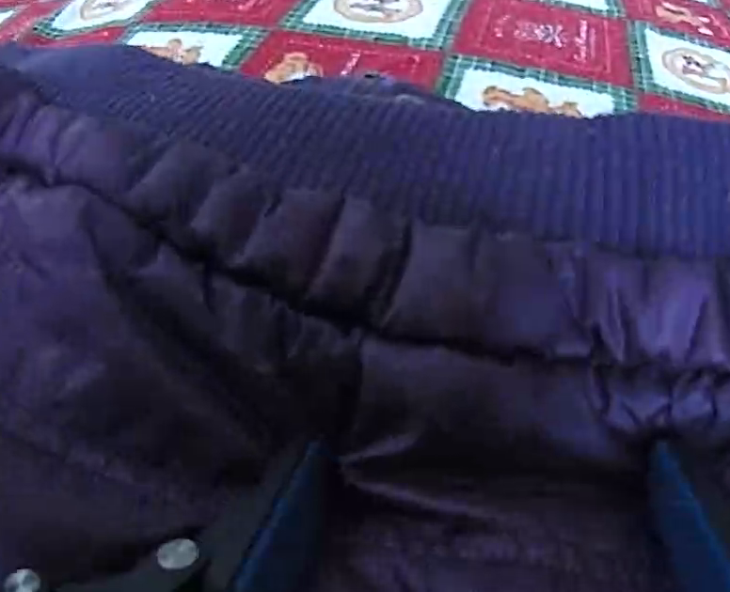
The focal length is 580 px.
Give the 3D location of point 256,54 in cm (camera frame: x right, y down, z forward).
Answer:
(-5.9, -12.1, 27.3)

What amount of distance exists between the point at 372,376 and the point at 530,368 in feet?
0.100

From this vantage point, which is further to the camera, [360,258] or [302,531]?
[360,258]

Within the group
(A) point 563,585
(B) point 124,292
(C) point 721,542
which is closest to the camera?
(C) point 721,542

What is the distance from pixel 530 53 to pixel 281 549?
10.63 inches

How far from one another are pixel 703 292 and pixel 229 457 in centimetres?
10.0

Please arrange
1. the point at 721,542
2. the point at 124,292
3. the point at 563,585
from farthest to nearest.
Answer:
the point at 124,292 → the point at 563,585 → the point at 721,542

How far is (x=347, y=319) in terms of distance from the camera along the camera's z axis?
0.382ft

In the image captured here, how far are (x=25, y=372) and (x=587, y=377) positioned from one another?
11.4 centimetres

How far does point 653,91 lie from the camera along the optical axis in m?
0.254

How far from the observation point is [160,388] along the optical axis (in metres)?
0.108

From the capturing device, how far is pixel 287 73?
0.261 meters

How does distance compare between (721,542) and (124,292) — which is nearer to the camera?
(721,542)

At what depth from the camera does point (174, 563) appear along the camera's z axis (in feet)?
0.240

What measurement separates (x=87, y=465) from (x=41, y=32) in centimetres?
34.7

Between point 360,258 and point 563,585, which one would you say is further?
point 360,258

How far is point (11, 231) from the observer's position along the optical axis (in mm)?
118

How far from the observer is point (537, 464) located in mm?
105

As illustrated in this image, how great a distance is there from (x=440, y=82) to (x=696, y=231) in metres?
0.173

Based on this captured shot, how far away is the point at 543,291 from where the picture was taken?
0.108 meters

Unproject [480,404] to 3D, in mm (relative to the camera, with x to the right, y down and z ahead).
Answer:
(22, 21, 107)

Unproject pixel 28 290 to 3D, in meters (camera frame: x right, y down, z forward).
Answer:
(-0.074, -0.001, 0.110)

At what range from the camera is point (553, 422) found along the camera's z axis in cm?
10.5
